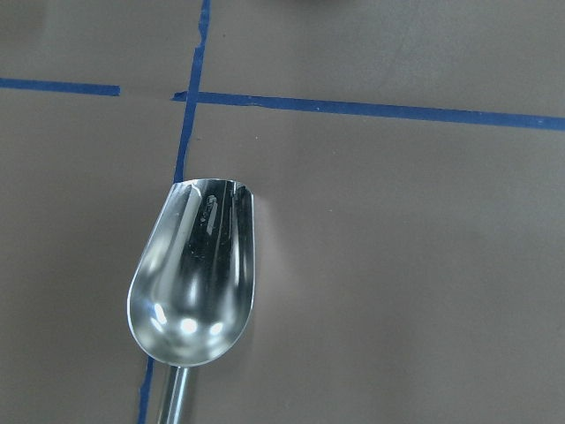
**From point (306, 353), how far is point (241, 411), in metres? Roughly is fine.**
Roughly 0.07m.

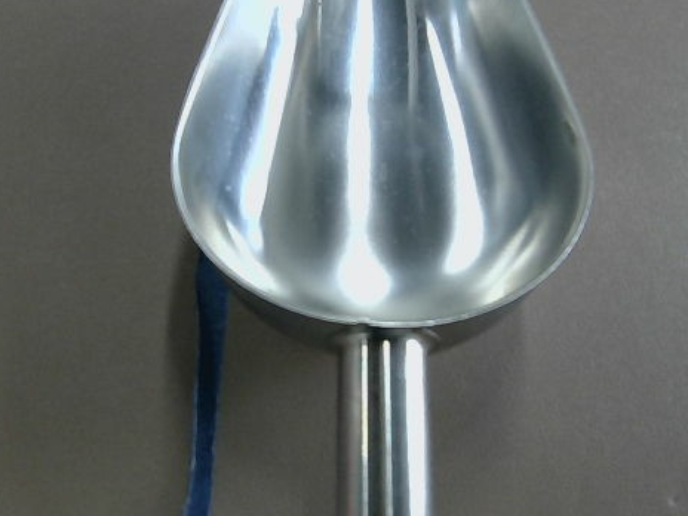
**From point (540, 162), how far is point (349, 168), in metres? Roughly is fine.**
Roughly 0.05m.

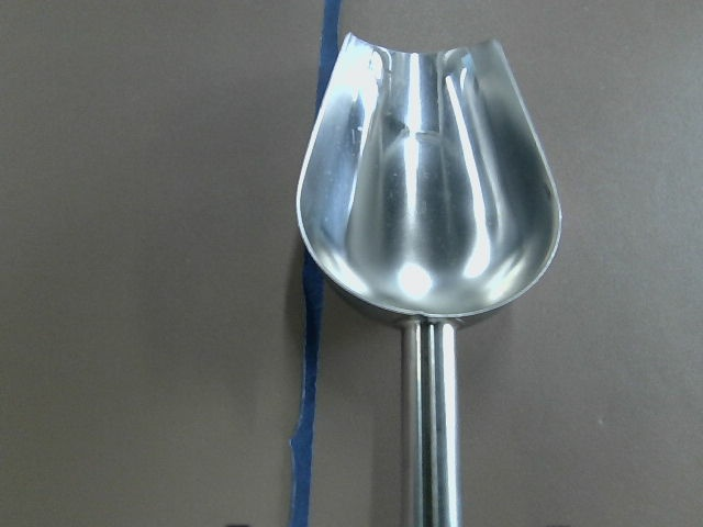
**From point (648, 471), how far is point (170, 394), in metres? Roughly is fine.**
Roughly 0.20m.

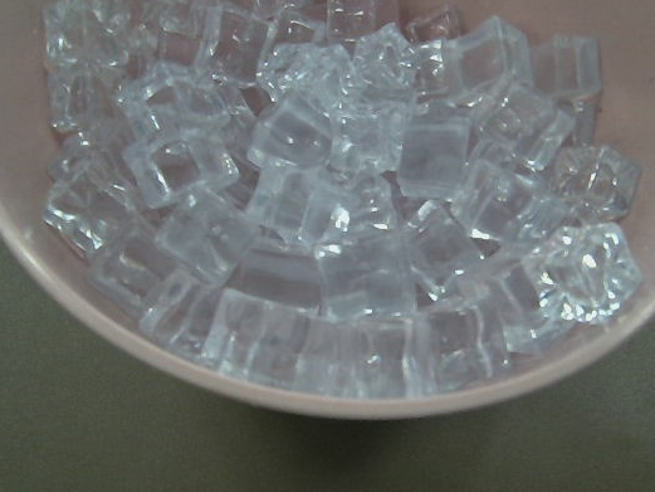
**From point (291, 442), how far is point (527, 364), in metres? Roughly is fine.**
Roughly 0.10m.

